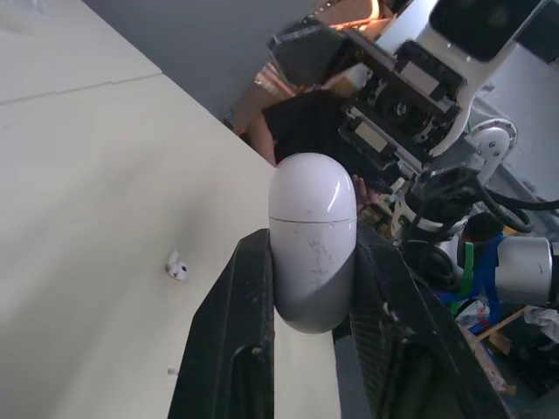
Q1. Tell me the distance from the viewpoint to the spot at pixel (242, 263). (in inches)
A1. 2.9 inches or so.

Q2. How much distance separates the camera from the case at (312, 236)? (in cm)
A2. Approximately 7.6 centimetres.

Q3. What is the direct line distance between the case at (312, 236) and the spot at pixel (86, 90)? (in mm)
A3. The distance is about 404 millimetres.

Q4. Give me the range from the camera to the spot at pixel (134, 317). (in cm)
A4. It's about 20.9 centimetres away.

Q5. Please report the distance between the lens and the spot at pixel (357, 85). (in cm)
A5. Around 17.1 centimetres.

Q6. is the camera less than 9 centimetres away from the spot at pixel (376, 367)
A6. Yep

